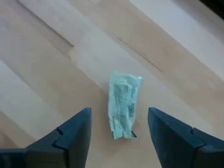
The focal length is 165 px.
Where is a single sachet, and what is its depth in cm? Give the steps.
Pixel: (124, 104)
Endpoints: (119, 138), (126, 73)
Span in pixels = √((126 − 119)² + (138 − 73)²) = 65 px
Physical span ≈ 6.1 cm
Distance = focal length × physical span ÷ span in pixels = 165 × 6.1 ÷ 65 = 15.5 cm
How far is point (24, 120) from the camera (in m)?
0.151
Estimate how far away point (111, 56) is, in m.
0.164
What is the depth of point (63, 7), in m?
0.168
